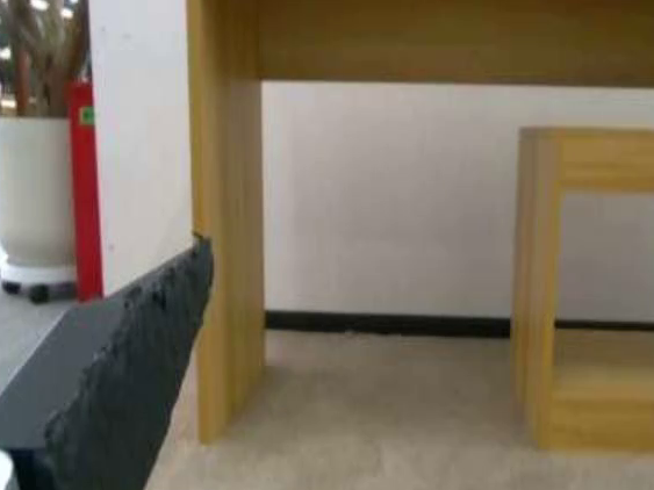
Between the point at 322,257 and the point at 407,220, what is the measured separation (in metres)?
0.259

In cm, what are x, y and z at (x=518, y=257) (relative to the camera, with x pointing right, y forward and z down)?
(44.4, 126.1, 2.1)

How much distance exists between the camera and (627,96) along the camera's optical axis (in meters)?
1.468

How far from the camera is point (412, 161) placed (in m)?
1.585

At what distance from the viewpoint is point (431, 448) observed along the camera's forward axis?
3.428 ft

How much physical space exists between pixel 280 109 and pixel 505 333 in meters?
0.805

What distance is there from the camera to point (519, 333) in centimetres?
123.6

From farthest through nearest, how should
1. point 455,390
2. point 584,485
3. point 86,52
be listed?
point 86,52, point 455,390, point 584,485

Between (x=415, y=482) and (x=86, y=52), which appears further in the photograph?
(x=86, y=52)

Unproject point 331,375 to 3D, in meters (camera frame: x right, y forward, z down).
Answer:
(0.013, 1.386, 0.241)

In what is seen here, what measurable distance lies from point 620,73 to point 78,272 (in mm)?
1663

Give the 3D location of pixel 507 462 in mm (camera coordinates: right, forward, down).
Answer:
(328, 989, 300)

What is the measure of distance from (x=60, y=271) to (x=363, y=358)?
1.104 metres

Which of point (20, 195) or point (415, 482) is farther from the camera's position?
point (20, 195)

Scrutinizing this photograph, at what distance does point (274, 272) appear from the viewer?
5.498 ft

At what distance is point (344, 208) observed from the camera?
1.628 m

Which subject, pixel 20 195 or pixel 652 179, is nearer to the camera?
pixel 652 179

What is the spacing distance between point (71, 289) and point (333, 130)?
1.027m

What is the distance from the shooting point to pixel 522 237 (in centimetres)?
122.2

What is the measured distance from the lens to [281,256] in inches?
65.69

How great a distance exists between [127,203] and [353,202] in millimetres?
661

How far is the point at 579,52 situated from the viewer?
1.219 meters

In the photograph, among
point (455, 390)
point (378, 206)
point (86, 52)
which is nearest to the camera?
point (455, 390)
